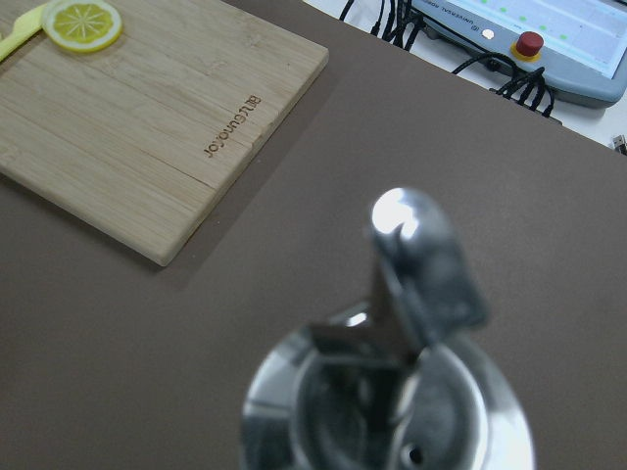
Query: What depth would a depth sensor at the camera report for the spot at (x=379, y=201)? Write numbers in words.
Result: Three hundred thirty-four millimetres
Query: Identify the one closer to the camera: the spot at (x=473, y=258) or the spot at (x=507, y=95).
Result: The spot at (x=473, y=258)
Query: Find the distance between the spot at (x=102, y=334) and the camera. Write numbers in words.
Result: Two hundred ninety-one millimetres
Query: What is the distance between the spot at (x=176, y=227) and the spot at (x=507, y=95), measured point to point? Write numbers in words.
Result: Three hundred sixty-eight millimetres
Query: For this image, determine the depth of the spot at (x=508, y=275). Write numbers in words.
Result: Three hundred thirty-two millimetres
Query: What's the spatial distance between the spot at (x=102, y=334) and the spot at (x=465, y=212)? Write numbers in words.
Result: Two hundred seventy-four millimetres
Query: Report the depth value at the spot at (x=465, y=212). Write numbers in words.
Result: Three hundred fifty-four millimetres
